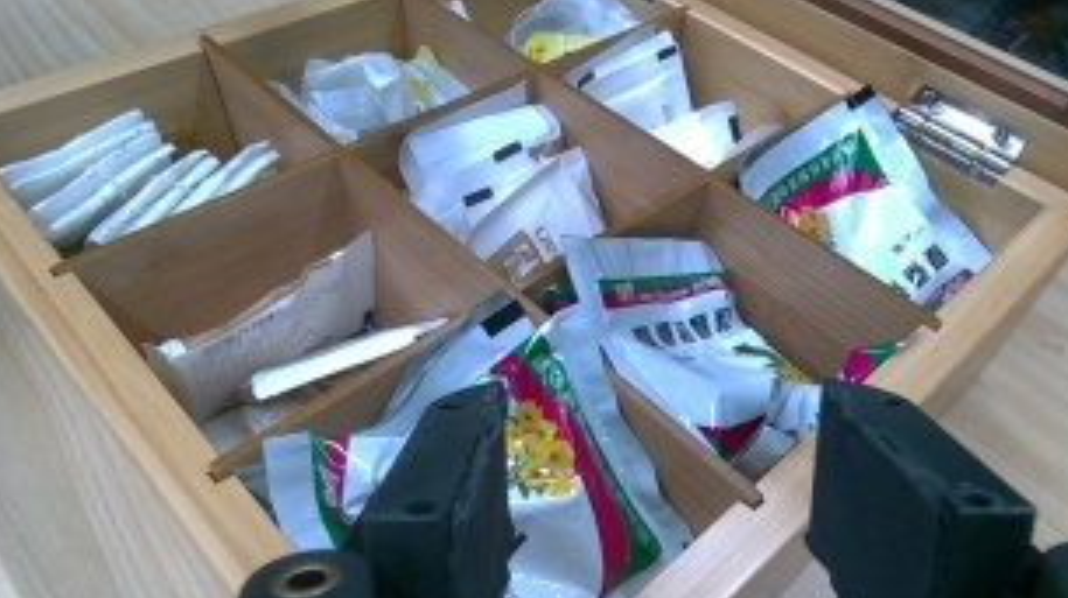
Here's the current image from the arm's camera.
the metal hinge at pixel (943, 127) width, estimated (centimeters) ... 1.7
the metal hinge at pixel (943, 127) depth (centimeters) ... 23.0
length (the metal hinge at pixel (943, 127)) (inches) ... 1.4
